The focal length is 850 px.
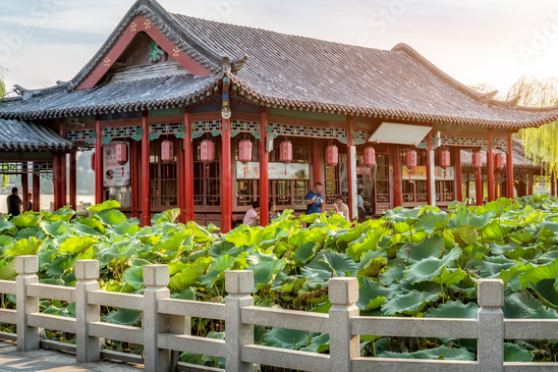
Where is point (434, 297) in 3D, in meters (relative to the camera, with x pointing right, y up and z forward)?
(1.27, -0.91, 6.89)

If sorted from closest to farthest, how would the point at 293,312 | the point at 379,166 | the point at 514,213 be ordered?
the point at 293,312, the point at 514,213, the point at 379,166

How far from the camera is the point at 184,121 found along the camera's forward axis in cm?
1812

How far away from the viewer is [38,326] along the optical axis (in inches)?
328

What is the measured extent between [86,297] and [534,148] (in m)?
24.1

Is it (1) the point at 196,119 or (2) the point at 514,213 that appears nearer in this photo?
(2) the point at 514,213

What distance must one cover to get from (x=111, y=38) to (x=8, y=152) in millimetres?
3668

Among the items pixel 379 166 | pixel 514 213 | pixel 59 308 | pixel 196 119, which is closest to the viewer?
pixel 59 308

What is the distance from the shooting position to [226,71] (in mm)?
16375

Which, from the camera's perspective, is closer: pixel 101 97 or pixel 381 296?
pixel 381 296

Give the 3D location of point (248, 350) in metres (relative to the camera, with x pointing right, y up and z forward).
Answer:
(-0.23, -1.24, 6.37)

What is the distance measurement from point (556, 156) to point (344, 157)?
7282 millimetres

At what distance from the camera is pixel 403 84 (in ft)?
79.7

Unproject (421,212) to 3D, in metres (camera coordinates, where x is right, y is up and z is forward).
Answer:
(1.73, -0.32, 10.23)

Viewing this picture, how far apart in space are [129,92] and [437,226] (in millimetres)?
12376

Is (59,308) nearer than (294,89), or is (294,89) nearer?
(59,308)

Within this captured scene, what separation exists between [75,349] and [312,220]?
4957 mm

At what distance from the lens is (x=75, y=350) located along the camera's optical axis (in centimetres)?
820

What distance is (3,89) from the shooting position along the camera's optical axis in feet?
79.6

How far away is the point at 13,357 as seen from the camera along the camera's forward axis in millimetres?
8056

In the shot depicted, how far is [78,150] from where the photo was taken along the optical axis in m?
20.9

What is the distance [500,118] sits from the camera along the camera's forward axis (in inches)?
960

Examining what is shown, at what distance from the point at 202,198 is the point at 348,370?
44.2ft
